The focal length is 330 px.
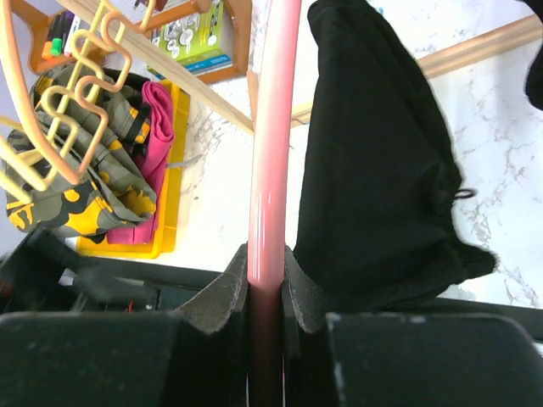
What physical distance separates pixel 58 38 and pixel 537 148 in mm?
911

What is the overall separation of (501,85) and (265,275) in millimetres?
520

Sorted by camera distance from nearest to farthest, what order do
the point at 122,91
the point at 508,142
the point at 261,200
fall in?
the point at 261,200 < the point at 508,142 < the point at 122,91

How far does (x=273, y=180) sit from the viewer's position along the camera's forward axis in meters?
0.099

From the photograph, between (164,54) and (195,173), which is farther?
(195,173)

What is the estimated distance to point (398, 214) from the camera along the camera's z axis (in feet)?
1.262

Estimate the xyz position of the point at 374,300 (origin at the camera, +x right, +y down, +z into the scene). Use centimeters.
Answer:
(11.5, 10.6, 36.4)

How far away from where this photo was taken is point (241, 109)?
664 millimetres

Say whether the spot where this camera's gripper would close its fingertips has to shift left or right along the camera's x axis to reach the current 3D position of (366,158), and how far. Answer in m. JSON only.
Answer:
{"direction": "right", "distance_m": 0.105}

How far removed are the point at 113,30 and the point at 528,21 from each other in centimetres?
50.6

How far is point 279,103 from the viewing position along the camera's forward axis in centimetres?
10.0

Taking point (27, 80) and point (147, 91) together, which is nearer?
point (147, 91)

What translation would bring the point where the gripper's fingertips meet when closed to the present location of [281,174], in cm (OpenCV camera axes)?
(0.5, -3.0, -4.9)

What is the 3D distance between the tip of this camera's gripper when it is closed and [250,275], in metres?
0.048

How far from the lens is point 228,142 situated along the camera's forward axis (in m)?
0.663

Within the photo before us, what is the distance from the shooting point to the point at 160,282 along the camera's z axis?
679 mm

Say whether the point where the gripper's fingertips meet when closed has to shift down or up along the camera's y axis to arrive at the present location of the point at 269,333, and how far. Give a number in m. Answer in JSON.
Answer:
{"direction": "down", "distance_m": 0.018}

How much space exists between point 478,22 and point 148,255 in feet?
2.180

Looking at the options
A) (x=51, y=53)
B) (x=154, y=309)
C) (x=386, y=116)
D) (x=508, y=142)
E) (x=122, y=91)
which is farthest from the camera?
(x=51, y=53)

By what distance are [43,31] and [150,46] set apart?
593mm

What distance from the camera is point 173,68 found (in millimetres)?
404

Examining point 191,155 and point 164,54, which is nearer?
point 164,54

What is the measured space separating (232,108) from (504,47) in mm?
395

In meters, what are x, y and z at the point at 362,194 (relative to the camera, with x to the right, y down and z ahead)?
(0.099, -0.010, 0.355)

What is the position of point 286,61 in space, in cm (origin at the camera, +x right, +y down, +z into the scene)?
(0.5, -4.4, 10.1)

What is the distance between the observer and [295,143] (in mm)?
591

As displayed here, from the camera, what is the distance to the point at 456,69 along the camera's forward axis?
490 mm
